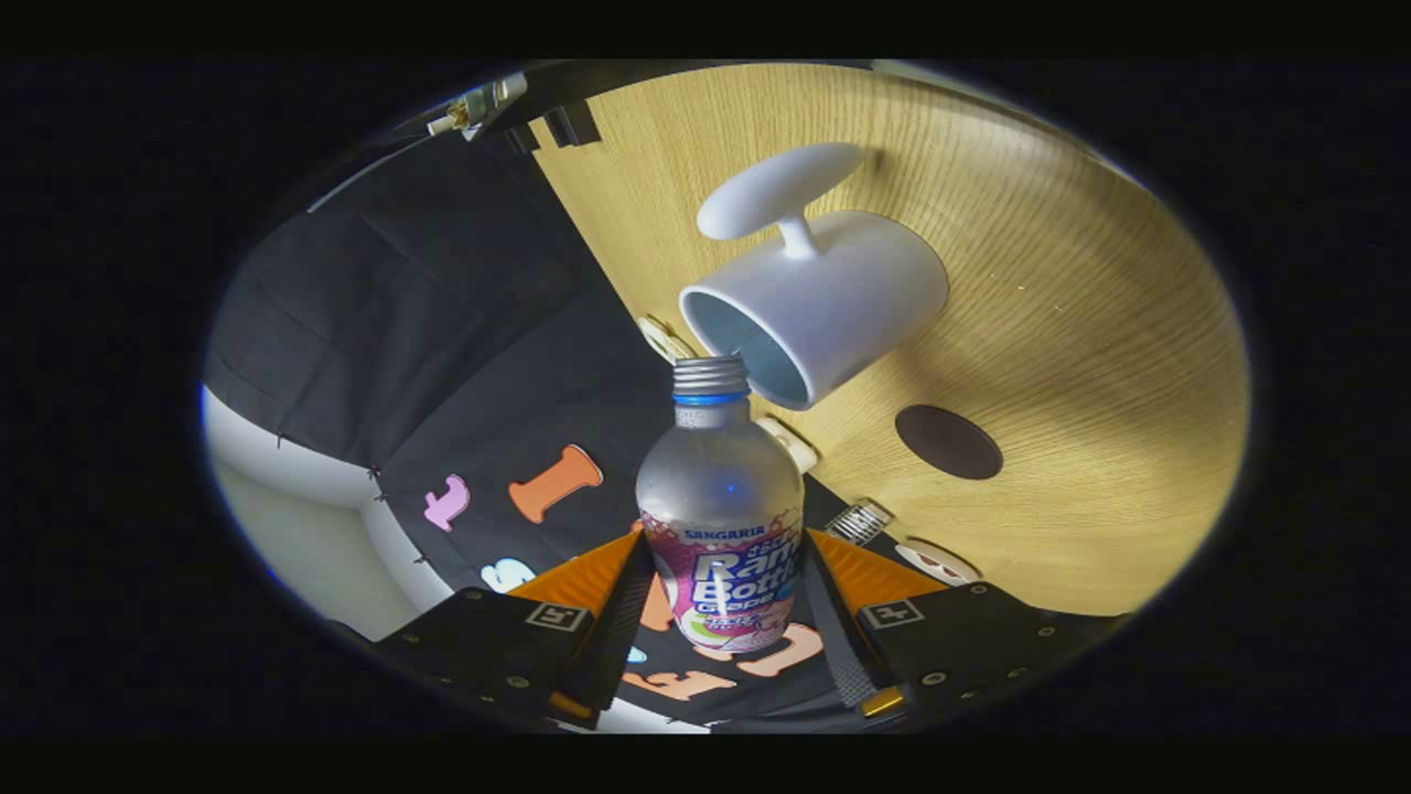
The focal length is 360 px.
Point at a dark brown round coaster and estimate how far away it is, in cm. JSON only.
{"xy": [943, 437], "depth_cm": 19.7}
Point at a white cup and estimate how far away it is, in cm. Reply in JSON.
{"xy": [825, 296], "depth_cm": 9.9}
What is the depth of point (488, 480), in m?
0.805
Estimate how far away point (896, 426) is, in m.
0.238
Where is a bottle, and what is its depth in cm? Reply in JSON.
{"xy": [718, 475], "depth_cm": 10.7}
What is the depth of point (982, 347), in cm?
12.1
